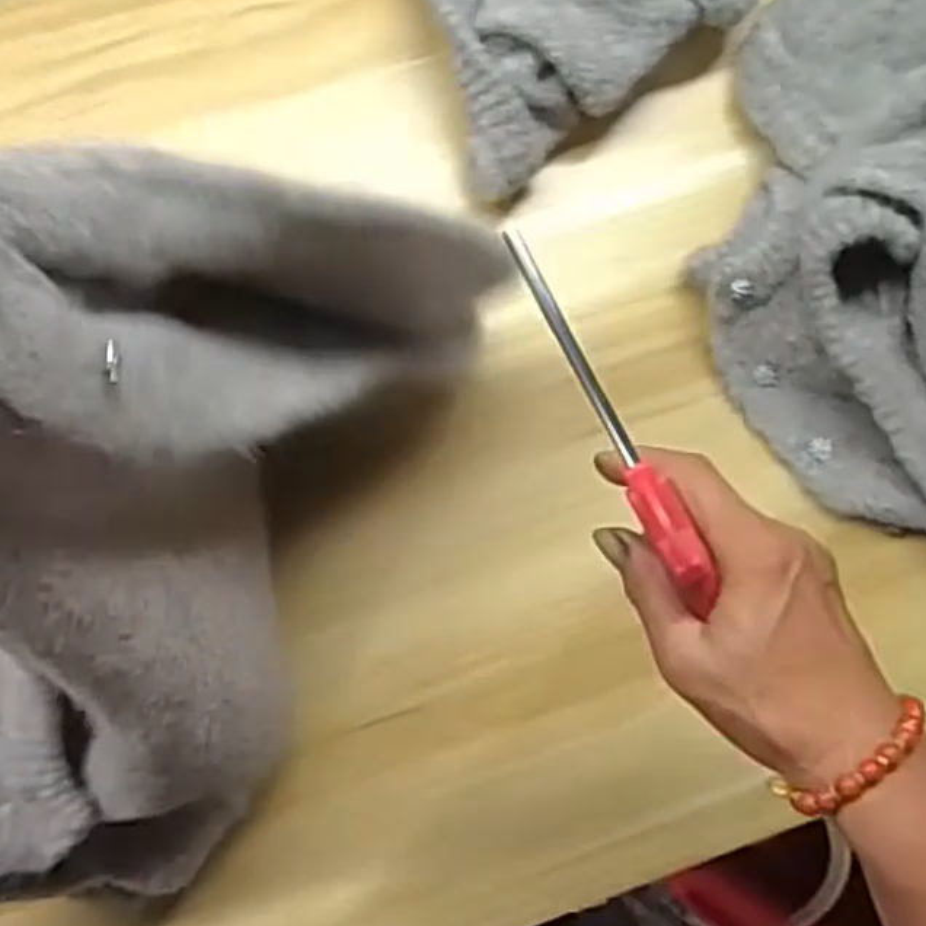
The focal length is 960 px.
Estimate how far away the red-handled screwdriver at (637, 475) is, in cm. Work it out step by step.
Edges: (507, 232), (714, 608)
Real span parallel to the image plane ≈ 16.3 cm
Span in pixels = √((714 − 507)² + (608 − 232)²) = 429 px
Distance from the camera = focal length × real span ÷ span in pixels = 960 × 16.3 ÷ 429 = 36.5 cm
